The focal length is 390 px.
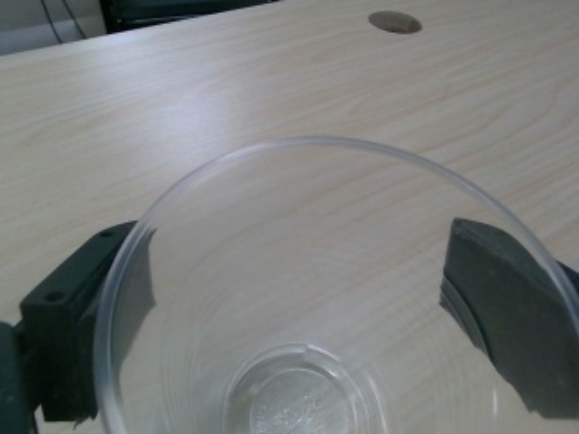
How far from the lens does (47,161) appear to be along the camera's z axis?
0.20 meters

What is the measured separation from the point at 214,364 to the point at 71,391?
6.9 cm

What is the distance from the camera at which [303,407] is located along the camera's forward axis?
137 mm

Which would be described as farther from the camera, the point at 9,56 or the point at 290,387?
the point at 9,56

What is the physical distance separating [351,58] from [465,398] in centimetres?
25.3

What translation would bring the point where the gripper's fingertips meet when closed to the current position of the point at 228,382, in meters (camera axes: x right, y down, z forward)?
(-0.020, 0.046, 0.011)

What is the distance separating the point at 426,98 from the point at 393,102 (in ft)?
0.08

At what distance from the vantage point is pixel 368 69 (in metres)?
0.30

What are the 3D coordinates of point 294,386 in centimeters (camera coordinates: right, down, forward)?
(0.1, 5.8, 13.6)

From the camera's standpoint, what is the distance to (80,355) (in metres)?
0.06

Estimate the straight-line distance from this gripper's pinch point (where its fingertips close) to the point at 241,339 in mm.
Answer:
48

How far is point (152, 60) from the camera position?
0.28 metres

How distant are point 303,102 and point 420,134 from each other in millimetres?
78

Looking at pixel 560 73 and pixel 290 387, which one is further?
pixel 560 73

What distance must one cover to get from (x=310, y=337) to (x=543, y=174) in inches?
7.13

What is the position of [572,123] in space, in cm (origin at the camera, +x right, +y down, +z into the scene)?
(19.1, -6.3, 28.0)

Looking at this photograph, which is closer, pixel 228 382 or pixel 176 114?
pixel 228 382

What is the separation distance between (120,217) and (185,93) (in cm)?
11.3

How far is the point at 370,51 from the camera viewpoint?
1.065 feet

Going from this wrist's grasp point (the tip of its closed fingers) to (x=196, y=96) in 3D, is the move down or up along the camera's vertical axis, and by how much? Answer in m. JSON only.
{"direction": "up", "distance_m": 0.087}

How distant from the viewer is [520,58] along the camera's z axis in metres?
0.34

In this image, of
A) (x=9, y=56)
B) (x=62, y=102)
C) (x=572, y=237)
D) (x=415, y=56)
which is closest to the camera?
(x=572, y=237)

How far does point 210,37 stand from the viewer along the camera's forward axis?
0.32 metres

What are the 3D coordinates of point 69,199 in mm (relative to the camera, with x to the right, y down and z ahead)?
(-109, -9, 186)

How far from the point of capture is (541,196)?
22.7cm

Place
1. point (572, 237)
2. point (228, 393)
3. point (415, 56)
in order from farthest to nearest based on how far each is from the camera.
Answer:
1. point (415, 56)
2. point (572, 237)
3. point (228, 393)

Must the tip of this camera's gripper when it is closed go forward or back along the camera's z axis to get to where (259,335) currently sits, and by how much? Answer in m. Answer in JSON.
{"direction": "forward", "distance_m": 0.030}
